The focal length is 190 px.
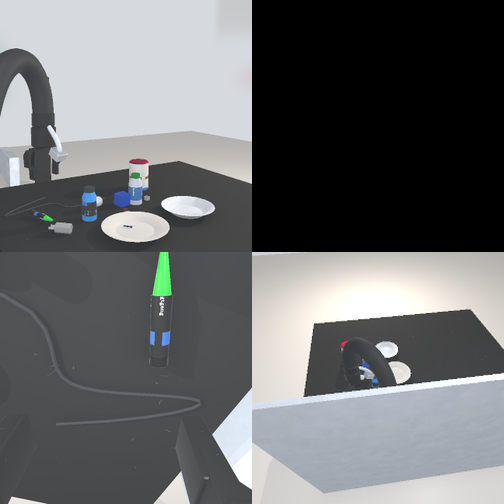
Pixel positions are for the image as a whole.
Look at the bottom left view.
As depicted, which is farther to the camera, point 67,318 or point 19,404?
point 19,404

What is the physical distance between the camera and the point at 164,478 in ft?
0.983

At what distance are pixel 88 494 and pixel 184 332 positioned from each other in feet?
0.971

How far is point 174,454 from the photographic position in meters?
0.272

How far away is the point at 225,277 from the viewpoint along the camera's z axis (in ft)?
0.537

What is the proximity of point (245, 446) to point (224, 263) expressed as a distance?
1.079 feet

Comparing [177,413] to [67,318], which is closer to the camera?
[67,318]

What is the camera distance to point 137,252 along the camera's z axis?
155mm

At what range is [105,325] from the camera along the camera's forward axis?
0.184m

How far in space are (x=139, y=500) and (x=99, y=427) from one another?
0.573 feet

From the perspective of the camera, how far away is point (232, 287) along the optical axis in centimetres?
16.8

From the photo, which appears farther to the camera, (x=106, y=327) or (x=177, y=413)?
(x=177, y=413)

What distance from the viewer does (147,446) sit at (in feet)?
0.870

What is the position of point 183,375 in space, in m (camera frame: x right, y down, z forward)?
(0.062, -0.002, 0.211)

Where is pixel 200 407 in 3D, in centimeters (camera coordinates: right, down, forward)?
(8.9, 3.5, 23.2)

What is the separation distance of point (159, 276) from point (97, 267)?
52 millimetres

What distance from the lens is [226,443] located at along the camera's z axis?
1.324 feet

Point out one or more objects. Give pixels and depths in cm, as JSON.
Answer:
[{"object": "marker", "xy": [161, 314], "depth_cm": 16.1}]
